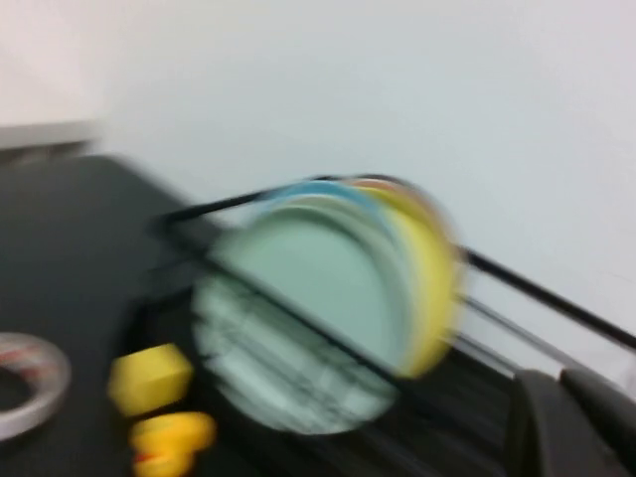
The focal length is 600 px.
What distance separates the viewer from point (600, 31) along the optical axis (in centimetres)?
59.9

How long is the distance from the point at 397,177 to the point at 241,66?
0.255 metres

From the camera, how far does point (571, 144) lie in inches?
25.25

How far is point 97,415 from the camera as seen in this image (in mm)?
441

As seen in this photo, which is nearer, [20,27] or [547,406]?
[547,406]

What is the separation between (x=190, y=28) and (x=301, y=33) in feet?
0.553

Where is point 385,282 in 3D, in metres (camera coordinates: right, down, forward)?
(0.062, 0.030, 0.486)

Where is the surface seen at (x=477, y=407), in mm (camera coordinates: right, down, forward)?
(157, 152, 564)

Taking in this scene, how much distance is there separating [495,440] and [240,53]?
556 millimetres

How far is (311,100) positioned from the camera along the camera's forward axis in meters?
0.759

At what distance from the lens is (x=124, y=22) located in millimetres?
854

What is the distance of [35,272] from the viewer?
547mm

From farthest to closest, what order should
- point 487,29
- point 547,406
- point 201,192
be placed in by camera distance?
point 201,192 → point 487,29 → point 547,406

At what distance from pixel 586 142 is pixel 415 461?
38.3 cm

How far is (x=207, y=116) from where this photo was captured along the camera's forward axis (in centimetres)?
83.5

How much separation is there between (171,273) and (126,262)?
0.046 meters

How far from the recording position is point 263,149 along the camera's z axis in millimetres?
810

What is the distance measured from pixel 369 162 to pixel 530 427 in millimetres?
665

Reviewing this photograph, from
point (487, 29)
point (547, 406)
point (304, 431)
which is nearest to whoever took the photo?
point (547, 406)

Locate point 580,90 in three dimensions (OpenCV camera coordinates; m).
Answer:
(0.280, -0.161, 0.622)

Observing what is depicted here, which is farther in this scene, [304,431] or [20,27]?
[20,27]

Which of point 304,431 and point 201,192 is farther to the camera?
point 201,192

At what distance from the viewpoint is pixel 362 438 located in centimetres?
47.5
